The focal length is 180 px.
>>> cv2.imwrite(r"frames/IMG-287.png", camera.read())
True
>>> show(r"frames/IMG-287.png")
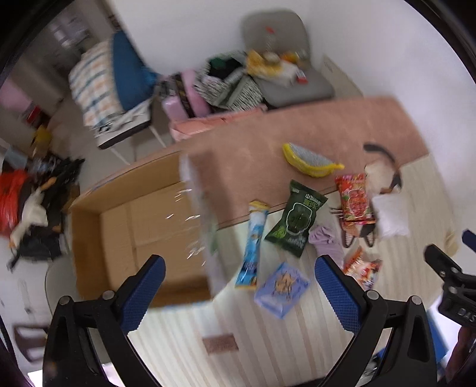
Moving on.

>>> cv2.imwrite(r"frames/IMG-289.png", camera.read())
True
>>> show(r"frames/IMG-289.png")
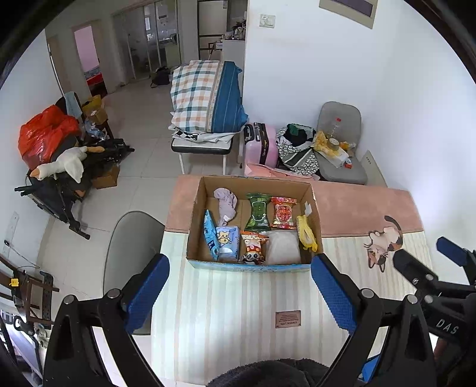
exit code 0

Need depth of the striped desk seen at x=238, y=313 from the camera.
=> about 0.425 metres
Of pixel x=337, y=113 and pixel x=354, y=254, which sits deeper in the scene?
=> pixel x=337, y=113
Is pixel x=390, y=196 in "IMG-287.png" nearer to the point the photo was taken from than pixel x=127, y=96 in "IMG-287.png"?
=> yes
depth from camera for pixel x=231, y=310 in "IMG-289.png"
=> about 0.428 metres
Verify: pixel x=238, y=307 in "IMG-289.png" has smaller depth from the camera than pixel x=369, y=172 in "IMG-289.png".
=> yes
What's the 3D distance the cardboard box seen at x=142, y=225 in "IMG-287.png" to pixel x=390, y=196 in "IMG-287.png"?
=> about 0.577 metres
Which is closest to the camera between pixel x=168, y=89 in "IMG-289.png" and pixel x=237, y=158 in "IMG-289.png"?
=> pixel x=237, y=158 in "IMG-289.png"
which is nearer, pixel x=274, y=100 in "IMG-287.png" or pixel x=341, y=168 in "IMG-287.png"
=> pixel x=341, y=168 in "IMG-287.png"
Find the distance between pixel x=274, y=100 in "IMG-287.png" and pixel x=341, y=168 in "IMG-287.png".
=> about 0.592 metres
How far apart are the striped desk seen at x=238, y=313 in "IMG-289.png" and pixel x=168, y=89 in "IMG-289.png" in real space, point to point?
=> about 3.581 metres
